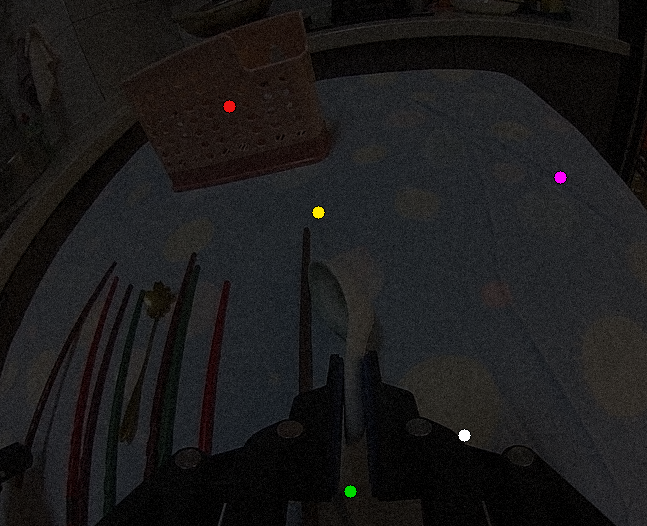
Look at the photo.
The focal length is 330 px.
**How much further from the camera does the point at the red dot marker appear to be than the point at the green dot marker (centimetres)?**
By about 15.1 centimeters.

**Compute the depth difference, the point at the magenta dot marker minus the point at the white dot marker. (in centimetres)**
9.5 centimeters behind.

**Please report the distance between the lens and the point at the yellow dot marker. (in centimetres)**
Estimated at 25.1 centimeters.

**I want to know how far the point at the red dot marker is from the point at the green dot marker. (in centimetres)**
I get 30.2 centimeters.

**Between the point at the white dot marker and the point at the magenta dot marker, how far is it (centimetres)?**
Best guess: 22.5 centimeters.

